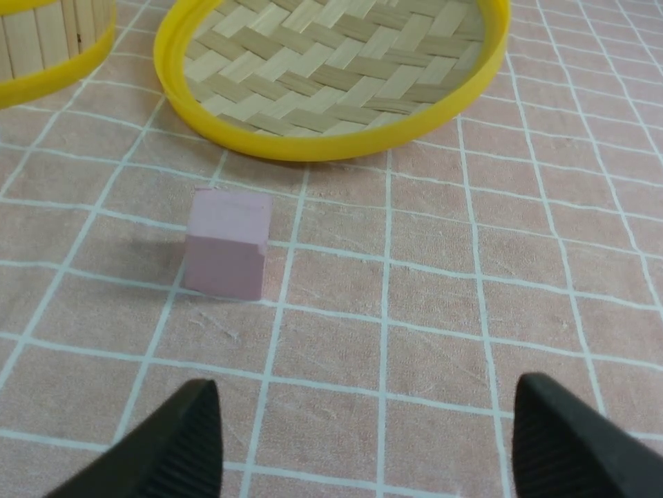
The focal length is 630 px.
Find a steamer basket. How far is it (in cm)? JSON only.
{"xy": [307, 80], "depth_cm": 40.7}
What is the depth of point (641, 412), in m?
0.27
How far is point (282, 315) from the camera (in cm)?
28.4
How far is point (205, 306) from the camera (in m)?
0.28
